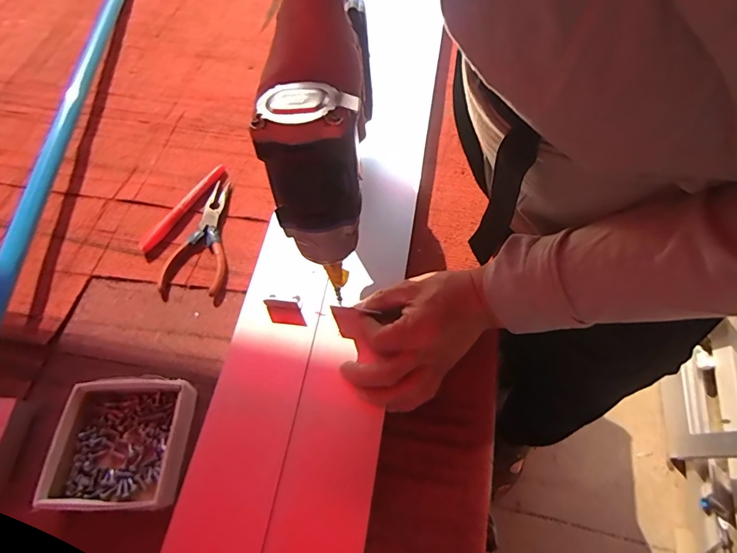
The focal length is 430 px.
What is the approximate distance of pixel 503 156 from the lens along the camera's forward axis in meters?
0.309

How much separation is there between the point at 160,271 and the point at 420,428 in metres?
0.319

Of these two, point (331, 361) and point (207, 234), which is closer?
point (331, 361)

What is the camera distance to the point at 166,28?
0.668 meters

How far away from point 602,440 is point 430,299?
88.7 cm

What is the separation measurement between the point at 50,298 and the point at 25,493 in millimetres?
192

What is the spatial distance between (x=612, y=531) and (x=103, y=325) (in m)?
1.054

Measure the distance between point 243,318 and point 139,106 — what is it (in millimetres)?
361

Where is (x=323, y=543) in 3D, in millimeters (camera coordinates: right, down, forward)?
(-34, 207, 337)

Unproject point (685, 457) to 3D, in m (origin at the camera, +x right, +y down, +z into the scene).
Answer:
(0.725, 0.414, 0.925)

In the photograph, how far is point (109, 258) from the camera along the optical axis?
494mm

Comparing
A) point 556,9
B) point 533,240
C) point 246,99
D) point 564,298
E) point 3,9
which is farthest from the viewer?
point 3,9

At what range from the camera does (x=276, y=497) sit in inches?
13.88

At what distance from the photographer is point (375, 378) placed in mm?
365

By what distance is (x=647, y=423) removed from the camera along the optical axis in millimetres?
1002

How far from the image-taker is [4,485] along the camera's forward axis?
1.285 ft

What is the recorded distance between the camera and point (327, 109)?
25.8cm

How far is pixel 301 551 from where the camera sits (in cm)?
33.6

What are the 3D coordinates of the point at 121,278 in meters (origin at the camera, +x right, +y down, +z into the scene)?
(-0.262, 0.002, 0.484)

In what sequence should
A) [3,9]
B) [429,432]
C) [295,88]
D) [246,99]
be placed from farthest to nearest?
[3,9] > [246,99] > [429,432] > [295,88]

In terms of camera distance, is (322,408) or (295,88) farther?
(322,408)

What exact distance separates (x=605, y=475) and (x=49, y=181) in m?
1.160
